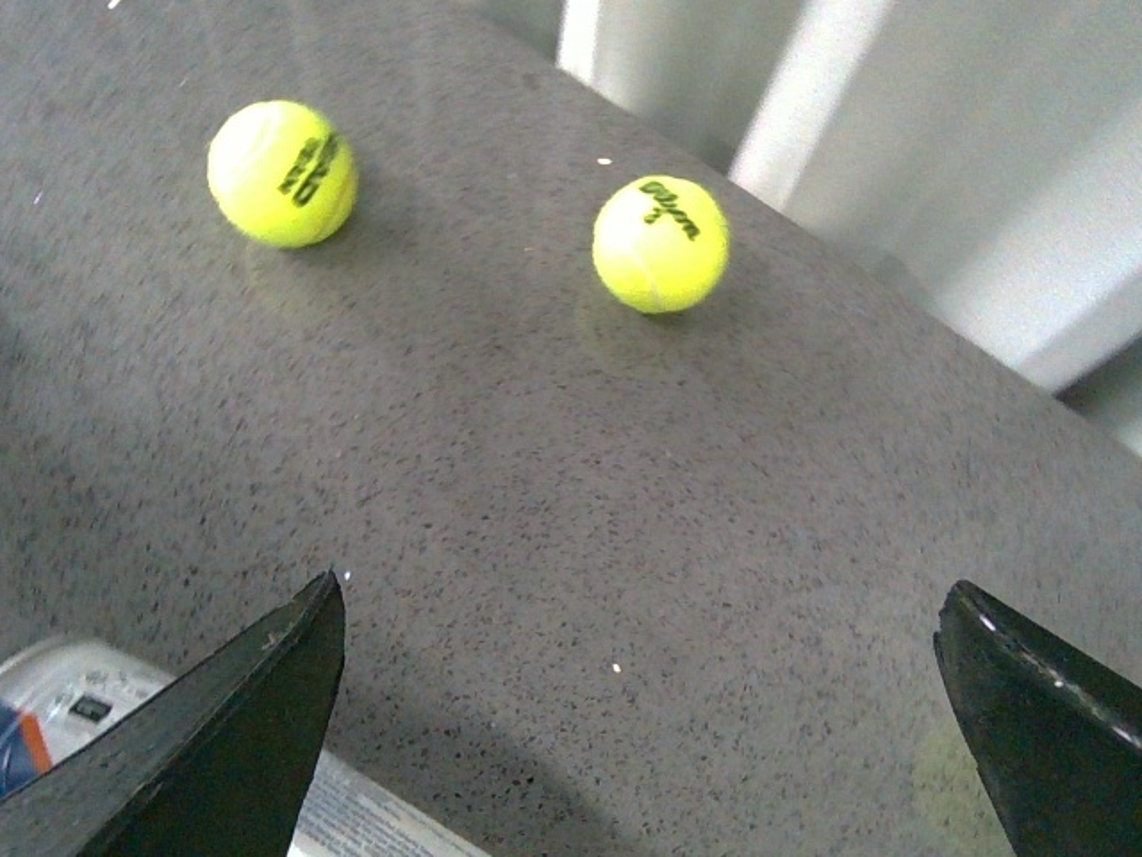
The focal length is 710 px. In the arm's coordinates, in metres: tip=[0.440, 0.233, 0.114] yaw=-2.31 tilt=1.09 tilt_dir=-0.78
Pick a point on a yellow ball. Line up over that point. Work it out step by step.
Yellow ball: pixel (279, 165)
Spot straight below the gripper: (538, 776)
Error right in the image ≈ -0.134 m
Error up in the image ≈ 0.245 m
Image right, in the arm's axes = (cos(yaw), sin(yaw)) = (cos(-2.31), sin(-2.31)) = (-0.674, -0.739)
Image up, in the arm's axes = (-sin(yaw), cos(yaw)) = (0.739, -0.674)
Move = error right × image right + error up × image up = -0.134 × (-0.674, -0.739) + 0.245 × (0.739, -0.674) = (0.271, -0.066) m
Goal = tip + move = (0.440, 0.233) + (0.271, -0.066) = (0.711, 0.167) m
Length of the move = √(0.271² + (-0.066)²) = 0.279 m
Lined up before the move (within 0.02 m)? 0.279 ≥ 0.02, so no
